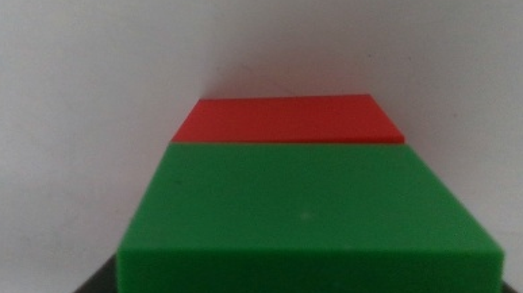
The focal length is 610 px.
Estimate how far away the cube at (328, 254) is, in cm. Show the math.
True span ≈ 5.4 cm
Edges: (118, 254), (502, 254)
Apparent span = 502 - 118 = 384 px
Distance = focal length · true span / apparent span = 610 · 5.4 / 384 = 8.6 cm
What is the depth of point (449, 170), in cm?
17.3
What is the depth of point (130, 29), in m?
0.171
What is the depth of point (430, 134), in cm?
17.1
